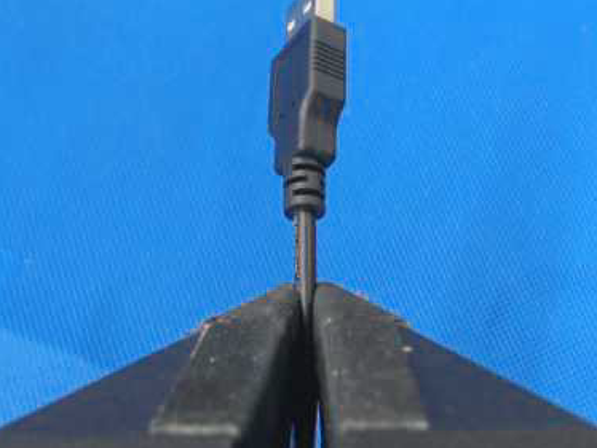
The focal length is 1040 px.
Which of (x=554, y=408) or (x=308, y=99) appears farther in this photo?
(x=308, y=99)

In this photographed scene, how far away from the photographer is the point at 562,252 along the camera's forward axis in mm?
258

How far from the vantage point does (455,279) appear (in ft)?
0.827

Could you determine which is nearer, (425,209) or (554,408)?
(554,408)

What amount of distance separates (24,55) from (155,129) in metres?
0.040

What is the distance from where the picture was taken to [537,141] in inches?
10.74

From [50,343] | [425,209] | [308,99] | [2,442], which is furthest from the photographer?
[425,209]

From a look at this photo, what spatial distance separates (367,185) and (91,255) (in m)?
0.070

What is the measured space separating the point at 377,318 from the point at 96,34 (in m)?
0.170

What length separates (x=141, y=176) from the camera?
10.14 inches

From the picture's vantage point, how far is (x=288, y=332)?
134 mm

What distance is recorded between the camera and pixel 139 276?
24.5 cm

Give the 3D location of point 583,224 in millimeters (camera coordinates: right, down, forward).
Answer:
(72, 0, 263)

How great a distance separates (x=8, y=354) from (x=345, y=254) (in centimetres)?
8.2

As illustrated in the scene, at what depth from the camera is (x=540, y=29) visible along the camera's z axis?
0.289 m

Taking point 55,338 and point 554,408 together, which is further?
point 55,338

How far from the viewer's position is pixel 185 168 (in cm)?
26.0

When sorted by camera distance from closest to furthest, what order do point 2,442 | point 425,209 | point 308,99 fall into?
point 2,442
point 308,99
point 425,209

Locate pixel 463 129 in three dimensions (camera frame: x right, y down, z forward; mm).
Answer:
(43, -25, 272)

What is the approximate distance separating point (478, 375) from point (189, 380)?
31 millimetres

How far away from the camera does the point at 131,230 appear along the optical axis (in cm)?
25.0

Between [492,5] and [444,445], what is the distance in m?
0.220

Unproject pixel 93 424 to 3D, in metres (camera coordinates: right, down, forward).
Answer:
(-0.020, 0.019, 0.099)
